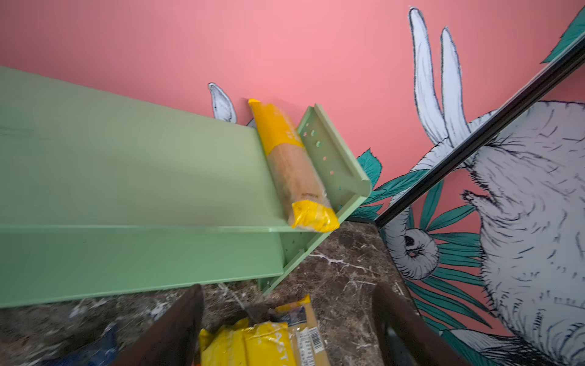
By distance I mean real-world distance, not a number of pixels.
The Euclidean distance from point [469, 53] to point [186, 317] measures 0.667 m.
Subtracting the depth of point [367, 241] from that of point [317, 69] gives -0.313 m.
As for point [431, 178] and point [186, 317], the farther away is point [431, 178].
